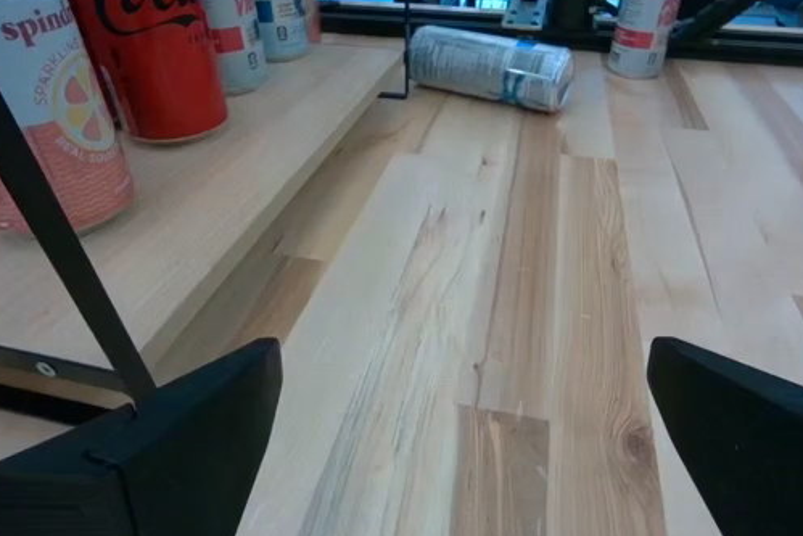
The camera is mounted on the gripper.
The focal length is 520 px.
(1) Alignment to the red can located at (140, 13), two components please: lateral and vertical. Report lengths in centimetres.
Solution: left 16.3 and up 9.2
(2) distance from camera to the red can located at (140, 13)? Report lengths in centimetres. Digits only.
Solution: 28.2
